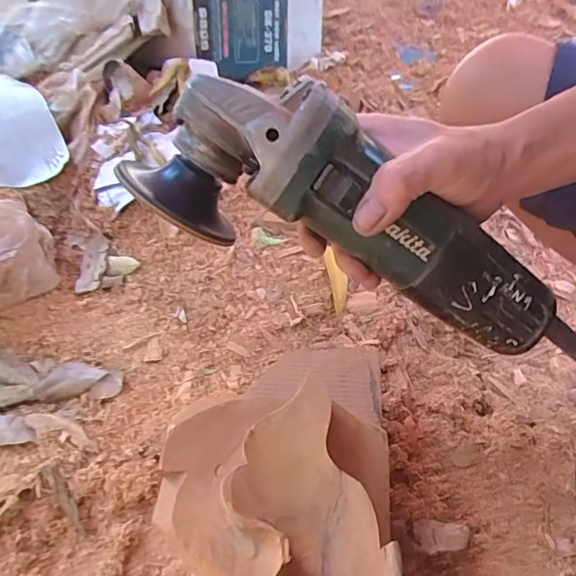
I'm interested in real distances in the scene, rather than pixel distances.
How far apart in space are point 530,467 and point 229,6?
2.670 ft

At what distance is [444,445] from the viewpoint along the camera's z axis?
1.680 feet

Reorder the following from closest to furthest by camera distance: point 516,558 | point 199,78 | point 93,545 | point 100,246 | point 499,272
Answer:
point 199,78
point 499,272
point 516,558
point 93,545
point 100,246

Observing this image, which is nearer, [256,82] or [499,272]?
[499,272]

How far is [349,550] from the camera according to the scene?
326 mm

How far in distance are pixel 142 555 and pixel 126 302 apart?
0.32 meters

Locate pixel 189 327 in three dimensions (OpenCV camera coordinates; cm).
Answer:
(-11.8, 5.1, 65.4)

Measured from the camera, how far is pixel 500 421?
533mm

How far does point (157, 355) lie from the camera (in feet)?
2.09

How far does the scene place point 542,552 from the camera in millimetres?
452

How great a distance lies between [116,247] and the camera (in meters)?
0.74

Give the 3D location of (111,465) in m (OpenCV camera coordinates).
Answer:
(-0.182, 0.188, 0.547)

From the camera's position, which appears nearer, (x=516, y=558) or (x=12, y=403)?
(x=516, y=558)

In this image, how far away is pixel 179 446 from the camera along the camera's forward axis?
376 mm

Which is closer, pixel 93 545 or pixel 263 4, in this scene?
pixel 93 545

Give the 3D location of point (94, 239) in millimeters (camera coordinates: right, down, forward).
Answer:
(-257, -61, 747)

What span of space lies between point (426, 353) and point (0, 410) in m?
0.48

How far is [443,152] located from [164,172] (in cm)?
15.7

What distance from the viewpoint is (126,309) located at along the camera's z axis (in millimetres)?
696

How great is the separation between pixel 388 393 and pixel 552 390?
0.20m

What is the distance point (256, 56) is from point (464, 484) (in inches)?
31.16

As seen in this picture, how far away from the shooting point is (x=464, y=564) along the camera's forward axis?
44.8cm

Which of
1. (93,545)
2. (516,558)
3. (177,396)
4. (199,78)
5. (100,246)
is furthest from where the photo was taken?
(100,246)
